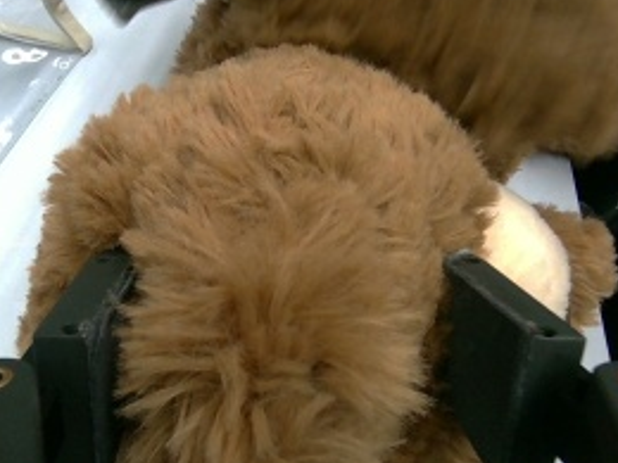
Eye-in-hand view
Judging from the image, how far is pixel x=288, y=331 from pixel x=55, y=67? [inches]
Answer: Close to 9.9 inches.
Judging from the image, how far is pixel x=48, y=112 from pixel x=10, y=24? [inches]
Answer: Close to 2.8 inches.
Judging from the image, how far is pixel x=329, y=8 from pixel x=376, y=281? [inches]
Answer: Close to 4.3 inches.
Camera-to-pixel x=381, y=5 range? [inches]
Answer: The camera is 6.3 inches from pixel x=381, y=5.
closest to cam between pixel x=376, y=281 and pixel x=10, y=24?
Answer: Pixel x=376, y=281 is closest.
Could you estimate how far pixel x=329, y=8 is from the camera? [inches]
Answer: It's roughly 6.3 inches from the lens.
